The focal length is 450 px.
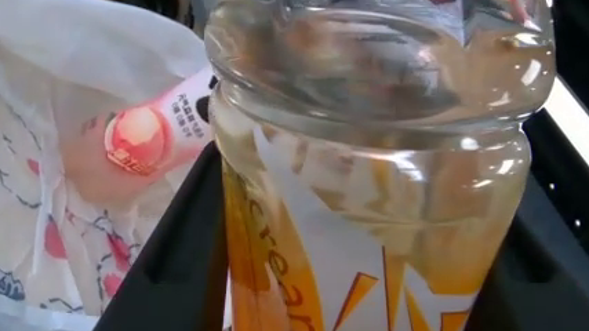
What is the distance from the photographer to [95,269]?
0.321m

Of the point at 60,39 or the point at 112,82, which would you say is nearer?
the point at 60,39

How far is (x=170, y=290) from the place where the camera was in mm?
77

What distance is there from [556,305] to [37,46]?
1.113 ft

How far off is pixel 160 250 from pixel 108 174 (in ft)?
0.914

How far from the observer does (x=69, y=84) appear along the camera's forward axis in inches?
14.24

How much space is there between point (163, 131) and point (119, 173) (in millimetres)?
46

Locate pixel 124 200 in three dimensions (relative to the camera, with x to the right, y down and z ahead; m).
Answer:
(-0.138, 0.029, 0.368)

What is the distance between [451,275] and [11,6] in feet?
0.964

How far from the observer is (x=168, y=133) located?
0.333 metres

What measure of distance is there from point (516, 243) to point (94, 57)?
34.7 centimetres

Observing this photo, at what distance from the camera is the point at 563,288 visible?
78mm

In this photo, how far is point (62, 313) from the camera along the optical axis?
0.245m

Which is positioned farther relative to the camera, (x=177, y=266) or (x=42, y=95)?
(x=42, y=95)

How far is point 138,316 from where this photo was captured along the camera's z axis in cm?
7.2

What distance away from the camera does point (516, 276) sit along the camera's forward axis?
3.27 inches

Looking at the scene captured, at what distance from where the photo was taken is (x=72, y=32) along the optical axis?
31.6cm

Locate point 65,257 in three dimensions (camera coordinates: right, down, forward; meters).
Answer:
(-0.148, 0.059, 0.291)

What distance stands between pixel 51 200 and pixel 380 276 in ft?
0.932

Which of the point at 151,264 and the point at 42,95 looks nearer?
the point at 151,264

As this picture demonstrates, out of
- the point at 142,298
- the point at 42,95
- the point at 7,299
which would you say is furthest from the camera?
the point at 42,95

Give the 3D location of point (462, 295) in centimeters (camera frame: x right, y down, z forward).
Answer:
(3.1, 2.4, 8.2)

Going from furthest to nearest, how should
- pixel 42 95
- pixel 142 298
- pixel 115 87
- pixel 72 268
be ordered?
pixel 115 87
pixel 42 95
pixel 72 268
pixel 142 298
